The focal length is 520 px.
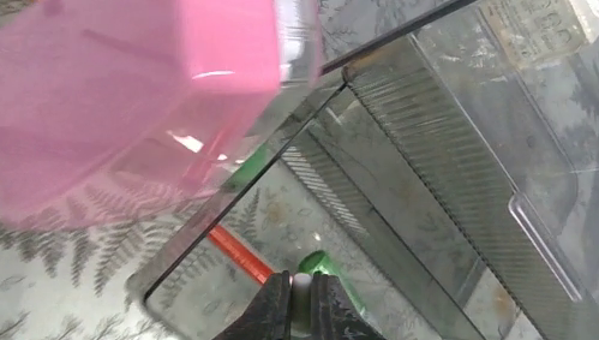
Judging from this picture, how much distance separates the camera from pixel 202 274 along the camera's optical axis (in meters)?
0.31

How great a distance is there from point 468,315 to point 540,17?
255 mm

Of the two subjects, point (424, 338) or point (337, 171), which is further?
point (424, 338)

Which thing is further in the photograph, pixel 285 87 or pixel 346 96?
pixel 346 96

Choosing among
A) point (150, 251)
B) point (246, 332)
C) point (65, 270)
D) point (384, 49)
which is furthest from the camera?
point (150, 251)

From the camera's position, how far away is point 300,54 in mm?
132

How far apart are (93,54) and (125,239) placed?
17.0 centimetres

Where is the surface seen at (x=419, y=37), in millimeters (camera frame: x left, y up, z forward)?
(-48, 52, 209)

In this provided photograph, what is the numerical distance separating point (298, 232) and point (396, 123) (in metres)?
0.13

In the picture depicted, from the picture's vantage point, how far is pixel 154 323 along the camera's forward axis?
29.5 cm

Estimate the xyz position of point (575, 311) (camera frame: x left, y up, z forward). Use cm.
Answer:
(-14.6, -7.5, 26.1)

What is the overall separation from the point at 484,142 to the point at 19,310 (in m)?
0.24

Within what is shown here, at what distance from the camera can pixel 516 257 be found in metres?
0.26

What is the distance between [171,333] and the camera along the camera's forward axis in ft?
0.98

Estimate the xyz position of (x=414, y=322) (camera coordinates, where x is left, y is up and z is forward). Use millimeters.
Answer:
(-91, -121, 396)

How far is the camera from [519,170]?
0.24 meters

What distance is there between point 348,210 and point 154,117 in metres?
0.26

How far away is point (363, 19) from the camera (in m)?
0.39

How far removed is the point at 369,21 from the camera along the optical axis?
15.32 inches

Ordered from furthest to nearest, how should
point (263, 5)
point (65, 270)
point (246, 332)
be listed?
point (65, 270) > point (263, 5) > point (246, 332)

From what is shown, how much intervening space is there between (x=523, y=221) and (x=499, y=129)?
1.75 inches

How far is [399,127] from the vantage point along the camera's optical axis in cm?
25.3

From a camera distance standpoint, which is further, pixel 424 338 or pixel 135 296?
pixel 424 338
